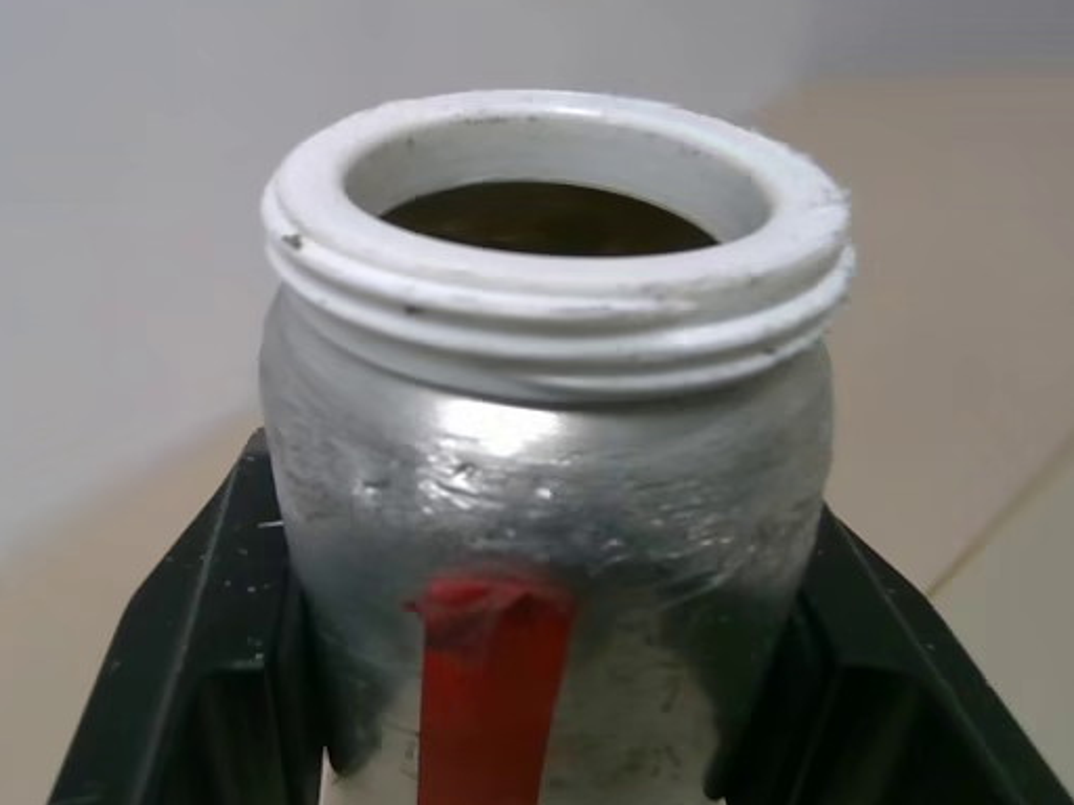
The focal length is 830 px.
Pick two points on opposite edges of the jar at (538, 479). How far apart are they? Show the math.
True span ≈ 3.9 cm
Opposite edges: (276, 476), (821, 484)
Apparent span = √((821 − 276)² + (484 − 476)²) = 545 px
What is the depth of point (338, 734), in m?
0.069
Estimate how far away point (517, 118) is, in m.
0.066
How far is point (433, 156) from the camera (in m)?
0.066
